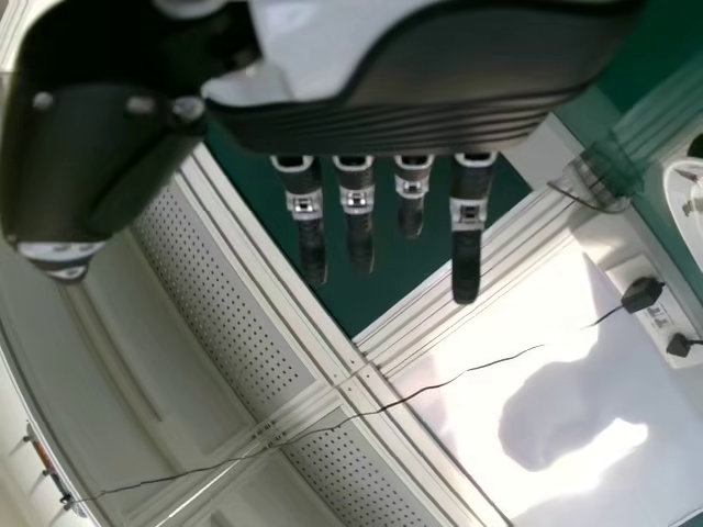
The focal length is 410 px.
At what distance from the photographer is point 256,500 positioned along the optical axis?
845 millimetres

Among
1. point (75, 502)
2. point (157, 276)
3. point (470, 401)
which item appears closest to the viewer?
point (75, 502)

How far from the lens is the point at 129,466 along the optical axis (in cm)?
67.4

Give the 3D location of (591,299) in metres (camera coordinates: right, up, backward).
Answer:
(0.395, -0.063, -0.700)

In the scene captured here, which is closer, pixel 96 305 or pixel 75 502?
pixel 75 502

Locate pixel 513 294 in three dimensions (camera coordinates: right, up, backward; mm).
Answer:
(260, -56, -756)

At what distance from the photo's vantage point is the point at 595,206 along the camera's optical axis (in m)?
0.621

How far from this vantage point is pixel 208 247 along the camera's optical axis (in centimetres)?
98.0

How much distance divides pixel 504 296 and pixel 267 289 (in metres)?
0.524

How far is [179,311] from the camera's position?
3.489ft

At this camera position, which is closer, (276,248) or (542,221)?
(542,221)

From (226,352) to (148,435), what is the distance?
30.9 cm

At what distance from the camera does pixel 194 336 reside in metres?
1.056

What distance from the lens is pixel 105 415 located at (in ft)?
2.327

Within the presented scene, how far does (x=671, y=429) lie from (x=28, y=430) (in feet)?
4.188

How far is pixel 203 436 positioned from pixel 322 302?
0.424 metres

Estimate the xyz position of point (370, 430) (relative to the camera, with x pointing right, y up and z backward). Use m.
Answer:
(-0.012, -0.377, -0.894)

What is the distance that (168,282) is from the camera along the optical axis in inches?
41.74

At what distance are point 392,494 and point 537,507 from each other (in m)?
0.344

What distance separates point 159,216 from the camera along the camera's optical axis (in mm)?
1031

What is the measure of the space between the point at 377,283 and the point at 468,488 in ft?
1.660

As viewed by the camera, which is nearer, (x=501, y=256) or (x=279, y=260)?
(x=501, y=256)

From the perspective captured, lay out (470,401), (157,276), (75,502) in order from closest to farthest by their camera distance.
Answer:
(75,502) < (470,401) < (157,276)
